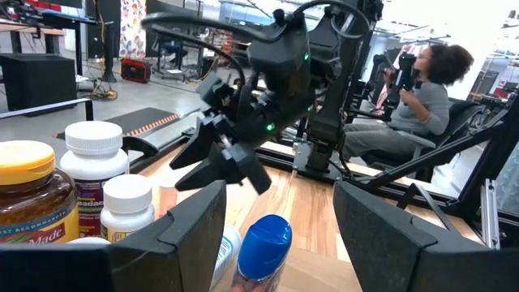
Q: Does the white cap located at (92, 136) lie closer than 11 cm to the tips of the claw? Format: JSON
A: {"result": false}
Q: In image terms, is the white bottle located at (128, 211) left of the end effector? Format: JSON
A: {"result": true}
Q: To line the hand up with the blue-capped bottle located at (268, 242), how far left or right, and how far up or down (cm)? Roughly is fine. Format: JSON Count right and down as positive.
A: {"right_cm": 0, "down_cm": 9}
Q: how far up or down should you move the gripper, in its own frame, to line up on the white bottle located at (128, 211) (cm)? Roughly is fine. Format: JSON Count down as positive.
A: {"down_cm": 8}
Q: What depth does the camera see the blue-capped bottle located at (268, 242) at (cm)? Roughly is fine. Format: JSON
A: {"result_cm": 22}
